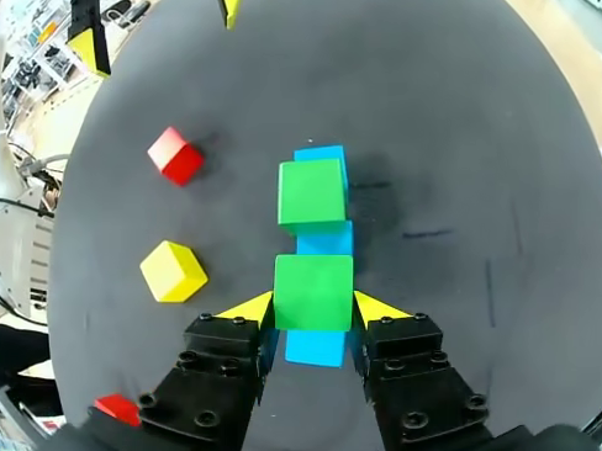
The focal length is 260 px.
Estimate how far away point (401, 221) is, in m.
0.17
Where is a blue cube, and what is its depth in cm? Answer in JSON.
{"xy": [310, 348], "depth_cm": 11.9}
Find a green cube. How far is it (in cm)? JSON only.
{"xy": [312, 284], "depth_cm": 8.5}
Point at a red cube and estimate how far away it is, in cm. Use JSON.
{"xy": [173, 154], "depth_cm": 16.8}
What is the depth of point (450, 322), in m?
0.14
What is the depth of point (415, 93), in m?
0.20
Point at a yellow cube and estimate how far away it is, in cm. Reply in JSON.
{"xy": [173, 271], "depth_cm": 13.8}
